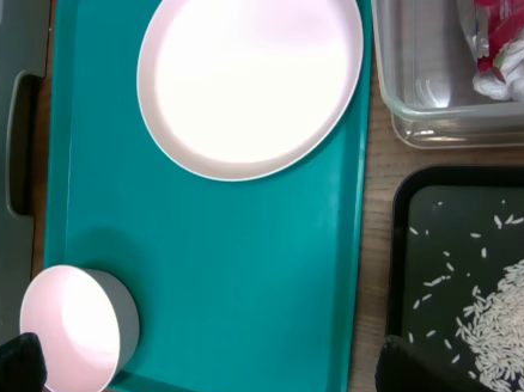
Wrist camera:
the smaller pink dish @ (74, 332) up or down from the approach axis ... down
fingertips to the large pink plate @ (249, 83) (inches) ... 10.4
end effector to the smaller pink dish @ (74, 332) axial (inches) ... 9.1
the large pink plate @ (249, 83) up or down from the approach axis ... up
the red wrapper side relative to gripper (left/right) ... right
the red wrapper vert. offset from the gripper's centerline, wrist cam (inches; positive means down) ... -3.1
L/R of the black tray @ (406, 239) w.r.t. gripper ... right
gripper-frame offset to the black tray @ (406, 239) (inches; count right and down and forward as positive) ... 5.4, 2.3, 6.6
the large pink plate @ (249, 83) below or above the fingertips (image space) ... above
